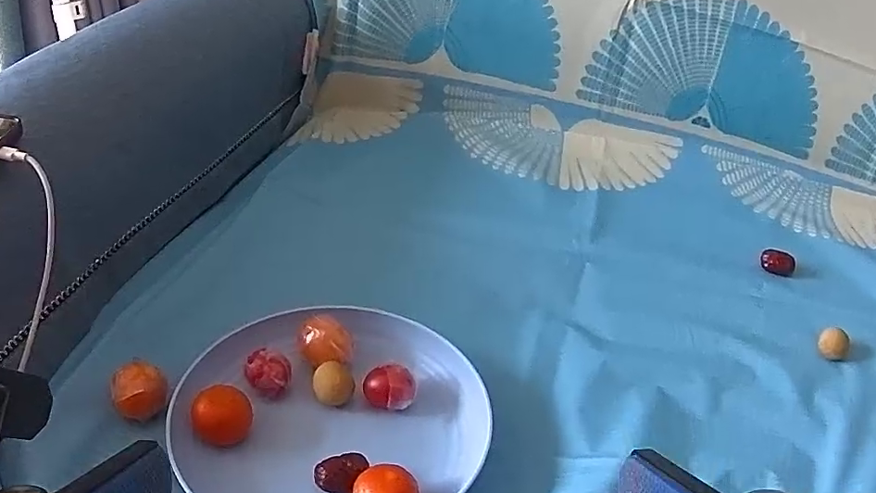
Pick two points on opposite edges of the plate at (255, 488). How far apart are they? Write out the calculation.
Physical span ≈ 19.5 cm
Opposite edges: (166, 430), (491, 430)
Span in pixels = 491 − 166 = 325 px
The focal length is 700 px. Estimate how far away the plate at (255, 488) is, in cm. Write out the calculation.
Distance from the camera = focal length × physical span ÷ span in pixels = 700 × 19.5 ÷ 325 = 42.0 cm
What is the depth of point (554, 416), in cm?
43.8
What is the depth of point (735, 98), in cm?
67.2
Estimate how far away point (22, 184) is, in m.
0.419
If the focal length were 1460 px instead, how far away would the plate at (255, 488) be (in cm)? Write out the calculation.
Distance from the camera = focal length × physical span ÷ span in pixels = 1460 × 19.5 ÷ 325 = 87.6 cm
